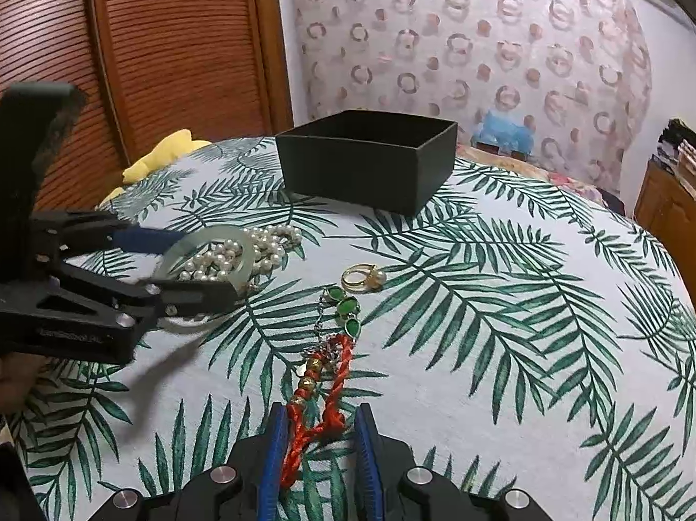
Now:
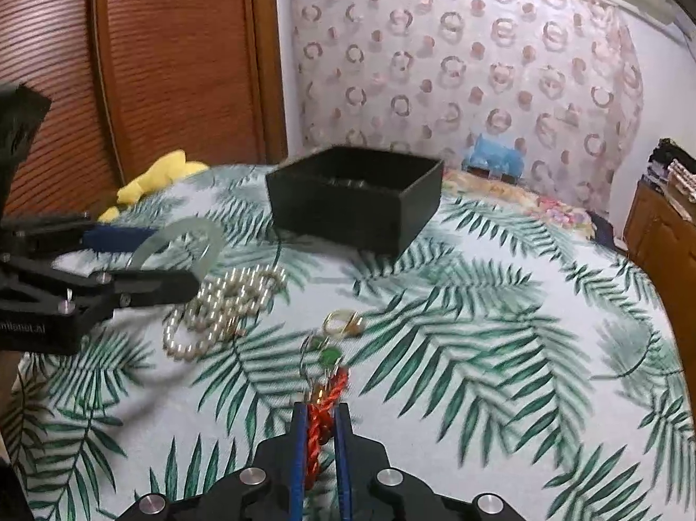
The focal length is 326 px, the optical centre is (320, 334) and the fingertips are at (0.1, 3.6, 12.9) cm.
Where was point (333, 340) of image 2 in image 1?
[352, 294]
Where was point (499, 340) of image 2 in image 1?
[525, 295]
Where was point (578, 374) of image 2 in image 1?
[606, 333]
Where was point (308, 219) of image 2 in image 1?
[320, 181]
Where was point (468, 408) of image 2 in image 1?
[499, 361]
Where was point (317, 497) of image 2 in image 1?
[341, 457]
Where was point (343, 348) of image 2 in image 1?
[363, 301]
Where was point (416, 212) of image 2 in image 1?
[431, 172]
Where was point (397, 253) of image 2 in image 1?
[414, 211]
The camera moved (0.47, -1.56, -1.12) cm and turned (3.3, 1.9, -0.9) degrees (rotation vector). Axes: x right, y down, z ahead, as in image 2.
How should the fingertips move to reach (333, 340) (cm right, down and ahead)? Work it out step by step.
Match in image 1: (352, 294)
Lens distortion: small
Corrected for the turn = (352, 294) rotated by (-3.3, -1.9, 0.9) degrees = (341, 313)
Parallax in y = 313 - 340 = -27 px
Pixels from centre = 313 - 334 = -21 px
Depth = (focal length * move down - pixels from centre * move ahead) / parallax = (326 * (-1.56) - (-21) * (-1.12)) / (-27) = (-508.56 - 23.52) / (-27) = -532.08 / (-27) = 19.7 cm
Right of the camera = (x - centre x) * depth / focal length = (333 - 320) * 19.7 / 326 = 0.8 cm
Down from the camera = (y - centre y) * depth / focal length = (340 - 334) * 19.7 / 326 = 0.4 cm
From the fingertips = (right, down, depth) - fingertips = (0.8, 0.4, 19.7) - (0.1, 3.6, 12.9) = (0.7, -3.2, 6.8) cm
If I closed now, would that point be between the fingertips? no
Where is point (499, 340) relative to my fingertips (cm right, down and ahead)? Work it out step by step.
Match in image 1: (525, 295)
Lens distortion: too large to triangulate
Depth ≈ 18.2 cm
Right of the camera ≈ 11.3 cm
Down from the camera ≈ 0.4 cm
From the fingertips = (right, down, depth) - fingertips = (11.3, 0.4, 18.2) - (0.1, 3.6, 12.9) = (11.2, -3.2, 5.3) cm
If I closed now, would that point be between the fingertips? no
